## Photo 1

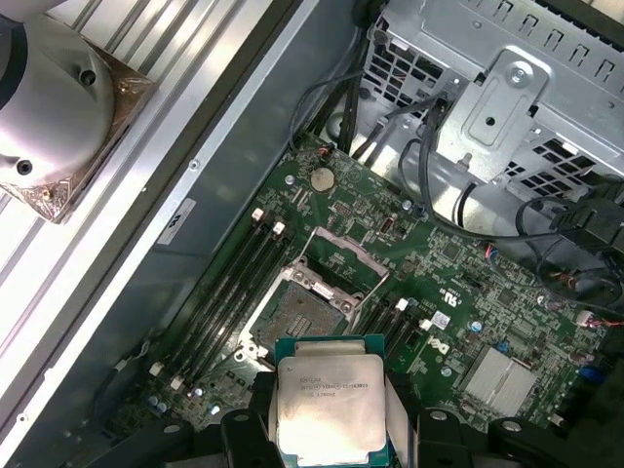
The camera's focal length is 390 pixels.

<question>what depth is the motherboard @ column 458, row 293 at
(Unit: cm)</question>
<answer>Close to 32 centimetres.</answer>
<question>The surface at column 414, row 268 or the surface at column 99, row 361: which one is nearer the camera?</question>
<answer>The surface at column 99, row 361 is closer.</answer>
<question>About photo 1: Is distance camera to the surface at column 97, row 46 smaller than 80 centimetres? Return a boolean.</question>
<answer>true</answer>
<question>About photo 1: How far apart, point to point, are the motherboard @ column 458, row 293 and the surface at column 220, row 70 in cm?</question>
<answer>I get 29 centimetres.</answer>
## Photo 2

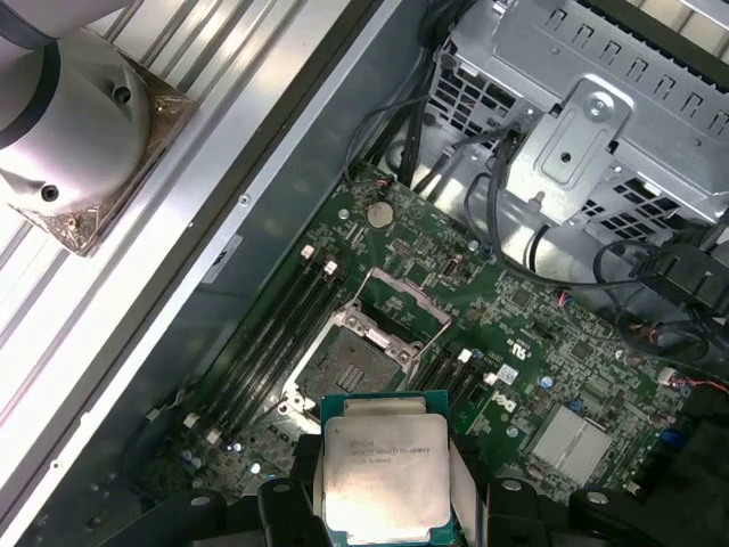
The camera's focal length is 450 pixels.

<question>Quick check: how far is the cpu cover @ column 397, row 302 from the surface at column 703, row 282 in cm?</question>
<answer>approx 19 centimetres</answer>
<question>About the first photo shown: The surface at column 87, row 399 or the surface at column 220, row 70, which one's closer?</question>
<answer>I'd say the surface at column 87, row 399.</answer>
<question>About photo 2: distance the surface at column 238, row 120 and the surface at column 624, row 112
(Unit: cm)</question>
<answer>Somewhere around 28 centimetres.</answer>
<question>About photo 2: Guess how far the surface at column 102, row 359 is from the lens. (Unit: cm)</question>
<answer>Around 19 centimetres.</answer>
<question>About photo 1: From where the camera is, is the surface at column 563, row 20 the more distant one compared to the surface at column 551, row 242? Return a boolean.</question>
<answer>false</answer>
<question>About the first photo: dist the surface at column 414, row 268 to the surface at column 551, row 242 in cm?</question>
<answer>Close to 11 centimetres.</answer>
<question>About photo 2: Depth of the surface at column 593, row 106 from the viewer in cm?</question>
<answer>Approximately 26 centimetres.</answer>
